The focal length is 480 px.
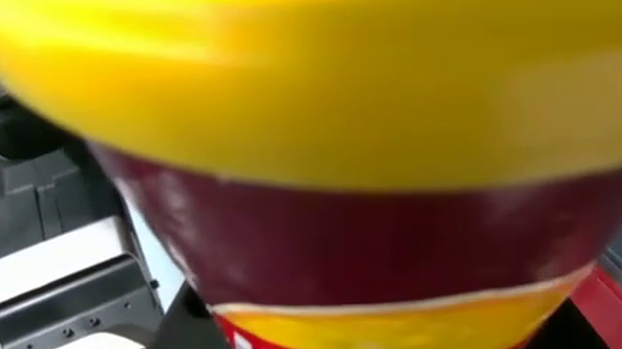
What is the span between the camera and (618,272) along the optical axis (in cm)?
25.1

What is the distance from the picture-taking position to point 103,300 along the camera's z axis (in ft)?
1.511

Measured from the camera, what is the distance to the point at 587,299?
261 millimetres

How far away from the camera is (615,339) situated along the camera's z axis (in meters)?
0.250

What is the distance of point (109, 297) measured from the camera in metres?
0.462
